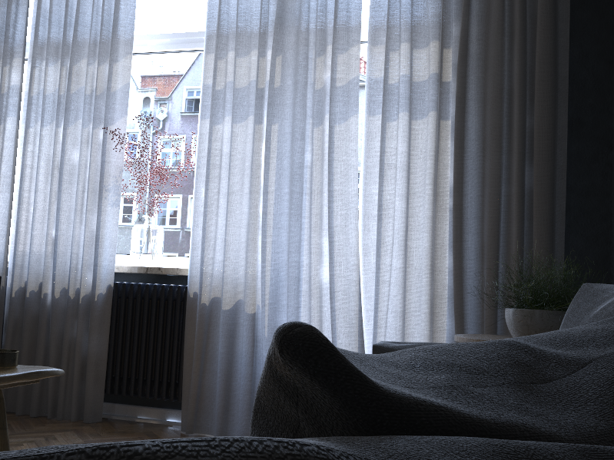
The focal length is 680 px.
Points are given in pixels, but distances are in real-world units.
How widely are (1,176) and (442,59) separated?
2.55 metres

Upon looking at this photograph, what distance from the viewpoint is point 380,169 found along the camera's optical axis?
10.7 ft

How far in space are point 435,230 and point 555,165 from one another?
2.01 ft

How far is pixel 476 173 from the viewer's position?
3.20 m

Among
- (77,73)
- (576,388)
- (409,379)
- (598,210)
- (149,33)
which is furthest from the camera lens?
(149,33)

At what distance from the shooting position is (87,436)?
10.6ft

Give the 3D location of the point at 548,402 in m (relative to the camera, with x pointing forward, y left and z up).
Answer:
(0.48, -0.17, -0.12)

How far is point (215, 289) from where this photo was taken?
3476mm

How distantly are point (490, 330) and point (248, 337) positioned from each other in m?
1.15

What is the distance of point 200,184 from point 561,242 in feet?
5.87

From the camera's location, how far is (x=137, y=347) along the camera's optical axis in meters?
3.59

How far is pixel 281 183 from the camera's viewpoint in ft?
11.2

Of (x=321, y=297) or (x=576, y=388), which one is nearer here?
(x=576, y=388)

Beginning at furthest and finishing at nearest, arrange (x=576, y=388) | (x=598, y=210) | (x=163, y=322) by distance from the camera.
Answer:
(x=163, y=322) > (x=598, y=210) > (x=576, y=388)

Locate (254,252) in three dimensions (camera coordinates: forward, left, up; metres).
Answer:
(3.39, 0.26, -0.11)

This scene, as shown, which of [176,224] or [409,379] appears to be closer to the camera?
[409,379]

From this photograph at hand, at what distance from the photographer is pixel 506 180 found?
3147 millimetres

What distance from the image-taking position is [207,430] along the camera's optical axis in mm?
3410

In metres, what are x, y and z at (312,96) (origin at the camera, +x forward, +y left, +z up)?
(3.43, -0.03, 0.67)

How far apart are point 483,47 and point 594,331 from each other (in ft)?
9.34

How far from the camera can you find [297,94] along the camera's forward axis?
342 centimetres

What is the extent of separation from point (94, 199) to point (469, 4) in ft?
7.12
